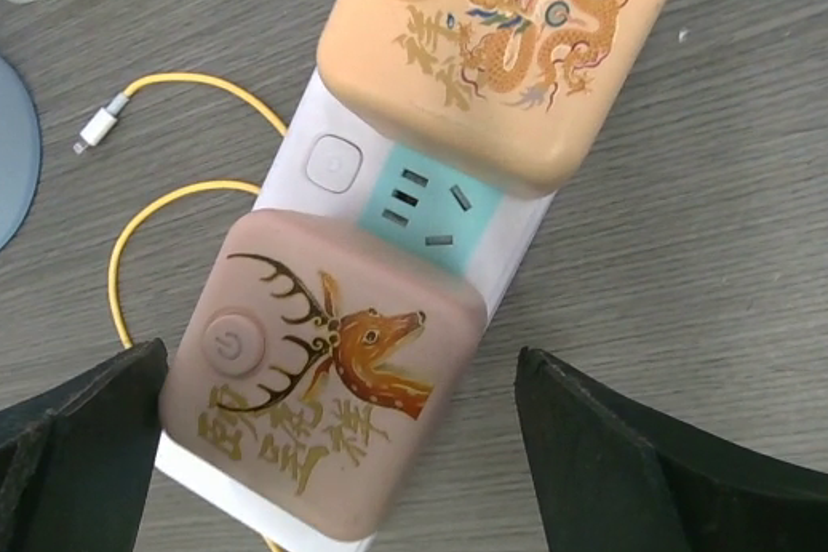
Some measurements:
### Assuming the fingertips can cover 0.062m in a straight line, is the deer cube plug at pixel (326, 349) close enough for them to reach?
yes

### Given a maximum fingertip travel of 0.01m, is the gold deer within reach of the gripper?
no

